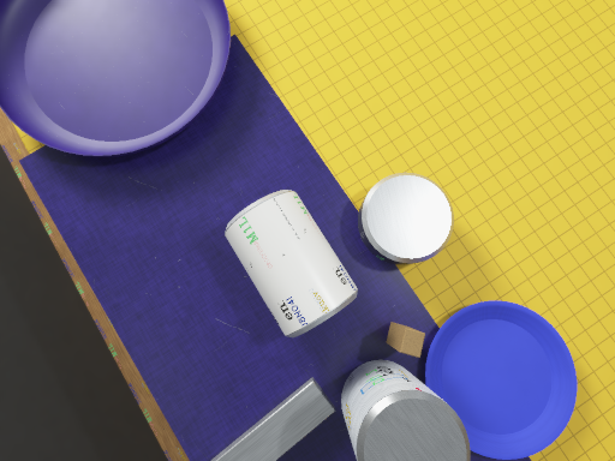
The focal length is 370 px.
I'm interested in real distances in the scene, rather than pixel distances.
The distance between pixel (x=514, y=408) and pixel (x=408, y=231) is 19.3 cm.
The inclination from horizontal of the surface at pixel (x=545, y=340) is 29 degrees.
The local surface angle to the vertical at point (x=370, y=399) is 0 degrees.
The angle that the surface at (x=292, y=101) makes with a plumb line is 89 degrees.
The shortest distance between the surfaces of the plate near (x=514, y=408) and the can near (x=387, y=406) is 0.5 cm.
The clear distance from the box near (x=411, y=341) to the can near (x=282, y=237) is 4.6 cm.
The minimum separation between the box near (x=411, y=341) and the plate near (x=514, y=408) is 2.1 cm.
